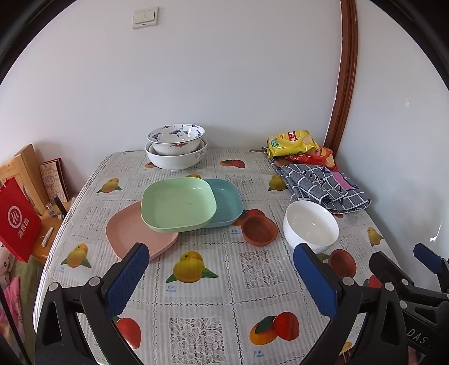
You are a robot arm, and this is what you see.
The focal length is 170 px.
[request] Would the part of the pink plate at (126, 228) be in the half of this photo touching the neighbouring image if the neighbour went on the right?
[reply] no
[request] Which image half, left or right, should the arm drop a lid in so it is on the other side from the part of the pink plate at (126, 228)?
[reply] right
